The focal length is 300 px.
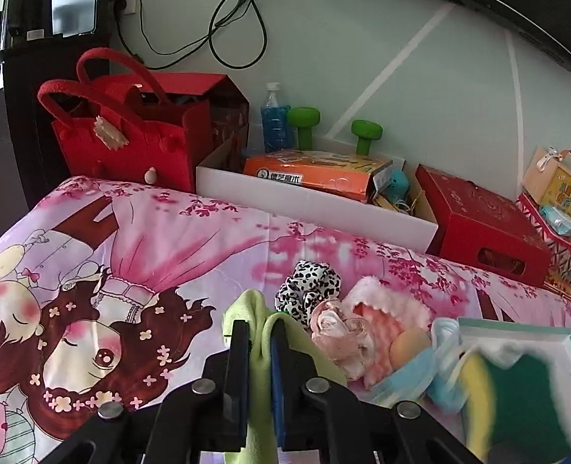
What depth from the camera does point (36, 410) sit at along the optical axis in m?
0.145

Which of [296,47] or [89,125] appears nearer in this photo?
[89,125]

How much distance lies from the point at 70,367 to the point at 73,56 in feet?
1.988

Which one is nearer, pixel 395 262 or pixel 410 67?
pixel 395 262

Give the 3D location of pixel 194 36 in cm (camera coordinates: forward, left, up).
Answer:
(58.5, 20.3, 48.0)

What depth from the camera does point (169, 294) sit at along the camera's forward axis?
28.2 centimetres

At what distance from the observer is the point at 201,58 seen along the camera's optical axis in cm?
62.0

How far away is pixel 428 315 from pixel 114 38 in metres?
0.907

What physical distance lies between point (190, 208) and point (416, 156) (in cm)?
55.4

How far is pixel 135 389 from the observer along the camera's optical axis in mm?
192

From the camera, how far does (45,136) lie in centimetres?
42.5

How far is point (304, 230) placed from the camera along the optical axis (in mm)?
420

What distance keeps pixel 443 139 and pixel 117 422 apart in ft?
2.559

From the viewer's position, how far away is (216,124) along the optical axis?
519 millimetres

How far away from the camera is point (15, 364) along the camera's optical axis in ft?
0.539

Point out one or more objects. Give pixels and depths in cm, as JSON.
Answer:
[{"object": "cartoon bedspread", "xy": [62, 306], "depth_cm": 23.3}, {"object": "red carton", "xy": [483, 229], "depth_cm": 47.2}, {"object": "white box", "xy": [304, 200], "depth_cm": 44.9}, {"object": "leopard scrunchie", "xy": [306, 285], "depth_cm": 27.9}, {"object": "red felt bag", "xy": [125, 137], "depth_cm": 40.9}, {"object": "pink fabric flower", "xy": [338, 331], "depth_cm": 22.0}]

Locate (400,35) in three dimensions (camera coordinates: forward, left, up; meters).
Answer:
(0.526, -0.270, 0.442)

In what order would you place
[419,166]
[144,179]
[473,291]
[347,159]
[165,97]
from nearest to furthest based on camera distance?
[473,291]
[165,97]
[144,179]
[347,159]
[419,166]
